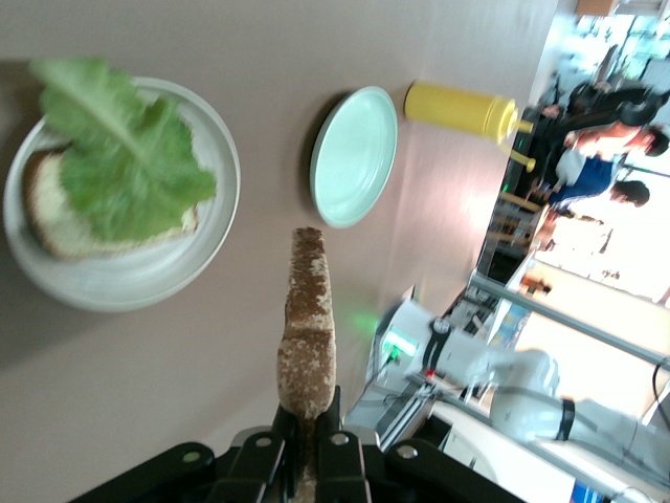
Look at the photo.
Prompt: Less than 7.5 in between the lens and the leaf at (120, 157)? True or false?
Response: false

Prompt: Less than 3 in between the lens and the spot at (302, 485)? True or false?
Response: false

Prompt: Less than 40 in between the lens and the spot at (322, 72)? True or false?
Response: true

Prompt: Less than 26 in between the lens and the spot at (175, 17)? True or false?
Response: true

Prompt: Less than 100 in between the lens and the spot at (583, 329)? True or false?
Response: true

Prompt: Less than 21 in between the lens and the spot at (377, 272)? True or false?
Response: false

